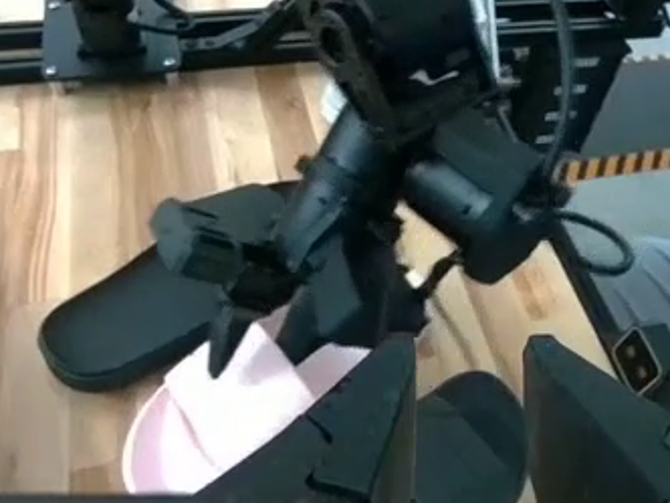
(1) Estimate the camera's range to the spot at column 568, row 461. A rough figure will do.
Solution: roughly 8 cm
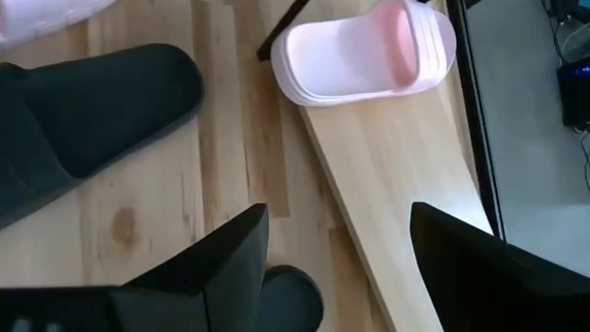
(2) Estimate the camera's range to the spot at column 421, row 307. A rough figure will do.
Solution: roughly 35 cm
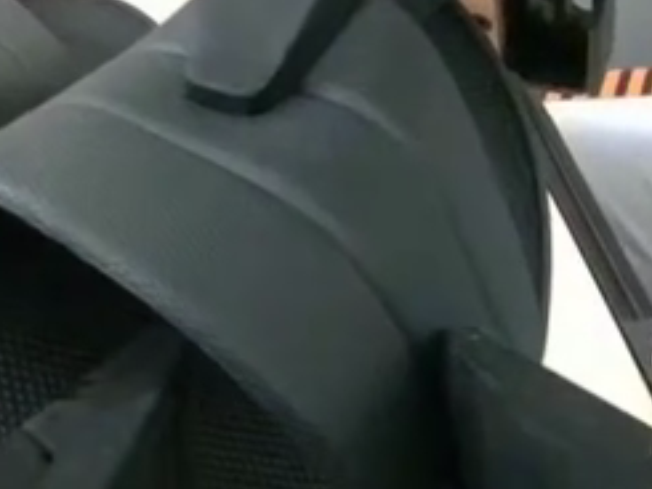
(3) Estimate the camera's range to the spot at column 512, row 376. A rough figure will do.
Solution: roughly 9 cm
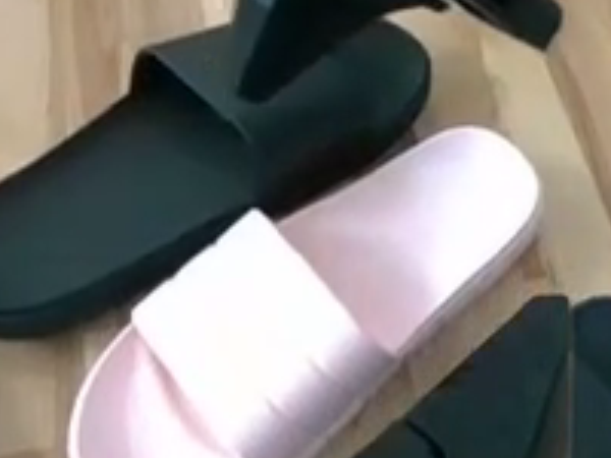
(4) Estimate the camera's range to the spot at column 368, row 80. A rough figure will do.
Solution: roughly 53 cm
